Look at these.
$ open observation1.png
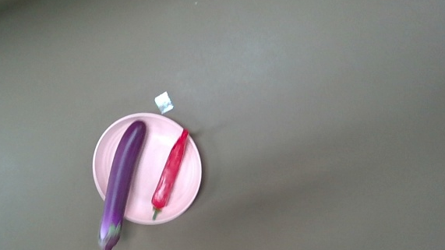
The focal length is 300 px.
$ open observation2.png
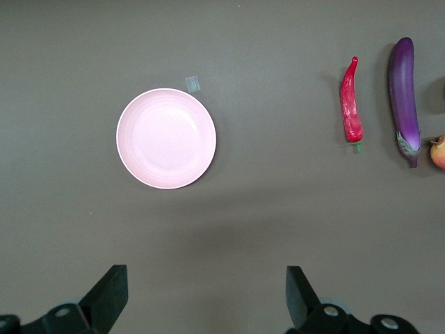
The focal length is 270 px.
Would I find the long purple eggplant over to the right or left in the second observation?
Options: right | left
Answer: right
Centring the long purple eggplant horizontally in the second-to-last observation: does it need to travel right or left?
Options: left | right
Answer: right
